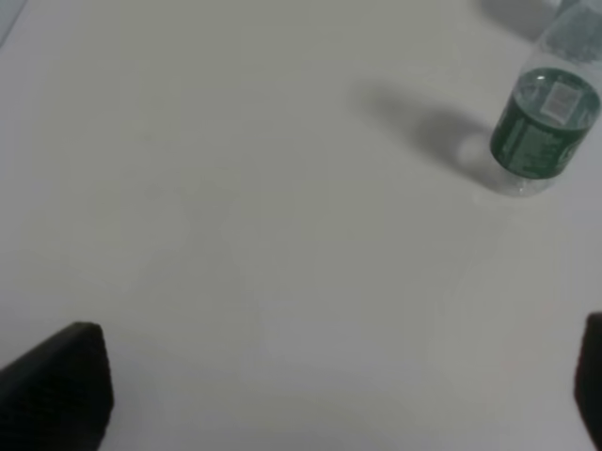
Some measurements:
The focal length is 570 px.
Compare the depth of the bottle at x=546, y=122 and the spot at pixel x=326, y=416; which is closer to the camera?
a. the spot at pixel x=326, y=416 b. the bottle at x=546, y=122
a
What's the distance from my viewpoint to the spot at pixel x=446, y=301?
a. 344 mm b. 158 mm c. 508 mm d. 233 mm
a
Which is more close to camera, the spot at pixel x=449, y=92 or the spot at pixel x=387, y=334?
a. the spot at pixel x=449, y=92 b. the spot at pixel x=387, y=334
b
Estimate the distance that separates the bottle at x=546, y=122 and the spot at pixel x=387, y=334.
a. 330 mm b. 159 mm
b
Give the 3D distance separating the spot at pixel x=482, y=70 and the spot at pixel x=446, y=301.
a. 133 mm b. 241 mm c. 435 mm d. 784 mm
b
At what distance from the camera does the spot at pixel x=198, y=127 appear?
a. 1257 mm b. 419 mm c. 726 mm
b
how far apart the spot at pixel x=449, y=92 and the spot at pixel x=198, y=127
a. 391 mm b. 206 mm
b
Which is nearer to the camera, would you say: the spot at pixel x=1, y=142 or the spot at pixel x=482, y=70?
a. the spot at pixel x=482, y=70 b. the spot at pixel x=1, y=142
b
